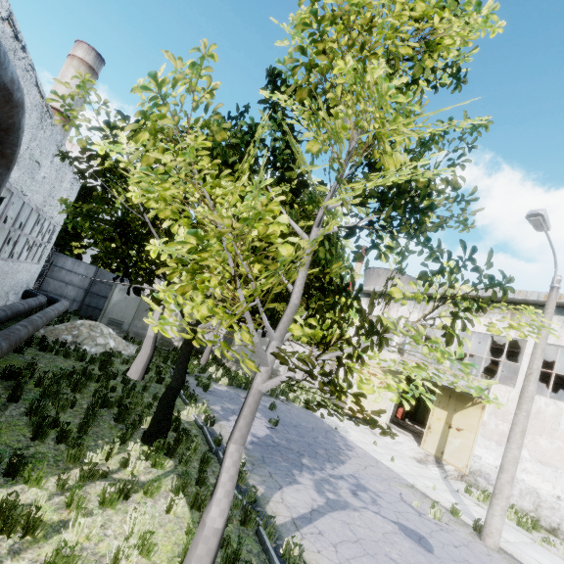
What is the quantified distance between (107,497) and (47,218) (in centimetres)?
1478

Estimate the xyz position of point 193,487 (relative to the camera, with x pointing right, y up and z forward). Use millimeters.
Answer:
(-1954, -4508, 6675)

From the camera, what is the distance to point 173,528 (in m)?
5.25

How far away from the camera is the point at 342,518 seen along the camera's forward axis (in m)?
7.78

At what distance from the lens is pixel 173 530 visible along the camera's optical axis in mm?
5211

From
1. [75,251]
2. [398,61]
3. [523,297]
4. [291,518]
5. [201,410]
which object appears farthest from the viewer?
[75,251]

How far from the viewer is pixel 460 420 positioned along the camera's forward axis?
57.5 feet

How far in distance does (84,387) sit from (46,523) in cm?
637

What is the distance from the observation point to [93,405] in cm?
792

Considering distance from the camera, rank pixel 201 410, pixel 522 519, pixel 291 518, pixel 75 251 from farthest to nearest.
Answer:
pixel 75 251, pixel 522 519, pixel 201 410, pixel 291 518

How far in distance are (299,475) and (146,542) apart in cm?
584

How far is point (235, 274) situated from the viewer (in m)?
3.52

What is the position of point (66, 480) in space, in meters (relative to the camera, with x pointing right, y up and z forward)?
(-3.88, -3.56, 5.40)

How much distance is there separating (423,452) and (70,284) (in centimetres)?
2529

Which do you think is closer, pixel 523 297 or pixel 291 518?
pixel 291 518

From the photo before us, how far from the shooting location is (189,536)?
188 inches

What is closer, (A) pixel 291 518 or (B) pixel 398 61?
(B) pixel 398 61

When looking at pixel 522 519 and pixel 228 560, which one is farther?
pixel 522 519

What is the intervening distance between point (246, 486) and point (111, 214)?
8.24 metres

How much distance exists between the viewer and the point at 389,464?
46.6ft

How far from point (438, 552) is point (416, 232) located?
28.3 feet

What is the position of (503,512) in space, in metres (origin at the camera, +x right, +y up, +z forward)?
(6.80, -7.11, 9.59)

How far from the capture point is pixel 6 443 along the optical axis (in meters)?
5.78
